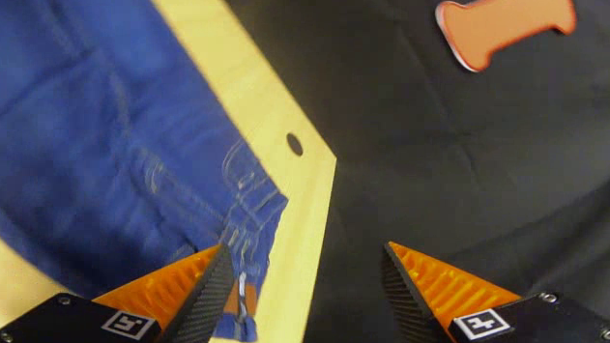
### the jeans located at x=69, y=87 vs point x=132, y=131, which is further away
point x=132, y=131

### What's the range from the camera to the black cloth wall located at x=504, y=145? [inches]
roughly 22.7in

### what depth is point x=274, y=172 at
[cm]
roughly 48.3cm

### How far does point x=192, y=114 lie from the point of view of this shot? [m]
roughly 0.365m

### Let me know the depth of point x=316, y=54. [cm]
roughly 56.1cm

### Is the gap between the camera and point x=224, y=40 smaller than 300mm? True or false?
false

